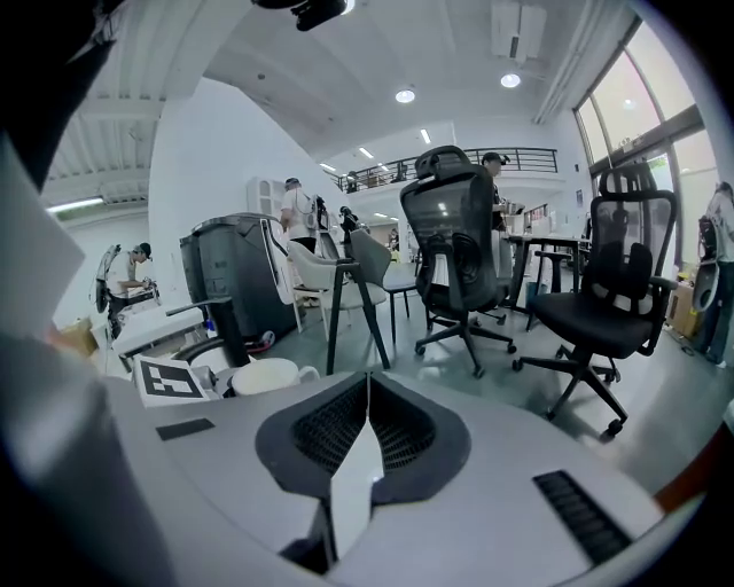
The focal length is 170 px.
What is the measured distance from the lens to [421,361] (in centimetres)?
99.2

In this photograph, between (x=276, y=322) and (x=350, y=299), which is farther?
(x=276, y=322)

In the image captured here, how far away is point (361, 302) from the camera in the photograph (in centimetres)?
86.5

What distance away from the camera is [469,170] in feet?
1.765

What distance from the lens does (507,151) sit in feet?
11.031

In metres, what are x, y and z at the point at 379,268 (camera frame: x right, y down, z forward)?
(0.062, -0.119, 1.047)

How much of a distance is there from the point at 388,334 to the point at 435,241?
820 mm

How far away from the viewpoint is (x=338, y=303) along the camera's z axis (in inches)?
32.35

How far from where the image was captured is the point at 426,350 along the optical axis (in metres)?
1.097

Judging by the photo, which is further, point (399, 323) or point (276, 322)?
point (399, 323)

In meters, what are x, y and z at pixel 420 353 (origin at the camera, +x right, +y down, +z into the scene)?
(0.334, 0.426, 1.065)

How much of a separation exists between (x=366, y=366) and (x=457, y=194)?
1.027 meters

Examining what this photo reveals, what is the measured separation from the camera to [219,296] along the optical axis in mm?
1068

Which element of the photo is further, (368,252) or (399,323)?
(399,323)

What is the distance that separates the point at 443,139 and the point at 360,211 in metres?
3.904

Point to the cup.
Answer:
[265, 376]

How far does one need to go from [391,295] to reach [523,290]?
6.734 feet

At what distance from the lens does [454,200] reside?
0.667 m
